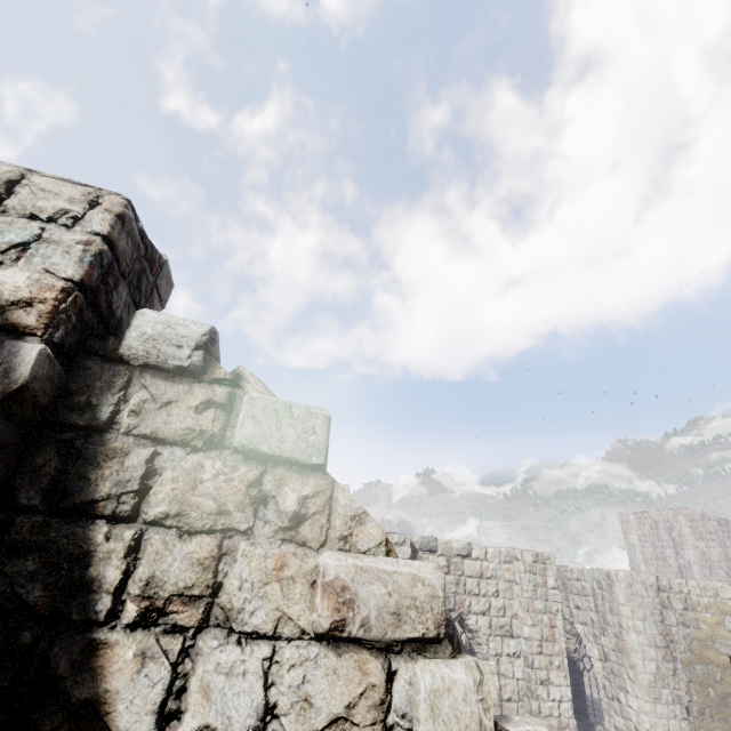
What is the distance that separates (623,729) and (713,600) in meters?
5.24

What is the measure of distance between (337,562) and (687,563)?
129ft

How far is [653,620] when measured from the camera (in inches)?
457

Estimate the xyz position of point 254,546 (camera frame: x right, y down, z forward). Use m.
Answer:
(-0.59, 0.95, 1.92)

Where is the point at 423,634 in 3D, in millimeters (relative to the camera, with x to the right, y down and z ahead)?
(305, 1420, 1930)

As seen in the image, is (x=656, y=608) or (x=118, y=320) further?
(x=656, y=608)

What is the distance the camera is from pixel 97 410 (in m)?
1.99

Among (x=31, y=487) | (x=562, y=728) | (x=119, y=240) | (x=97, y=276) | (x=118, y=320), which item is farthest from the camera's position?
(x=562, y=728)

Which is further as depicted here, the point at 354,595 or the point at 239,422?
the point at 239,422

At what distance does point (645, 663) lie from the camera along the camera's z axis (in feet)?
36.2

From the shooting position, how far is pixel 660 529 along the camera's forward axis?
31484 mm

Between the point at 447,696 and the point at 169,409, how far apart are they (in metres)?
2.09

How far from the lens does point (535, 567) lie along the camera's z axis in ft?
37.3

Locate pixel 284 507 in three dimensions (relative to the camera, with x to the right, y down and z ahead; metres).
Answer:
(-0.45, 0.80, 2.05)

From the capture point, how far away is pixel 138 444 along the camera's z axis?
1.96m

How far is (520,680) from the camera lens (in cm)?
1027

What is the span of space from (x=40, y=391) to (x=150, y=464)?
625mm

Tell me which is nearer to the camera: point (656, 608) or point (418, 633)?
point (418, 633)

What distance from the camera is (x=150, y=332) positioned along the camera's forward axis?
2186mm

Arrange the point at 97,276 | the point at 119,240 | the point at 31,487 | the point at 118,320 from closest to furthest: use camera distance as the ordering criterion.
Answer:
1. the point at 31,487
2. the point at 97,276
3. the point at 119,240
4. the point at 118,320

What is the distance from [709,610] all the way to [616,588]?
3350 mm

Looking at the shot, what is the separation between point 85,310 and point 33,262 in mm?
328

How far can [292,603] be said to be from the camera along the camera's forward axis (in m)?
1.87
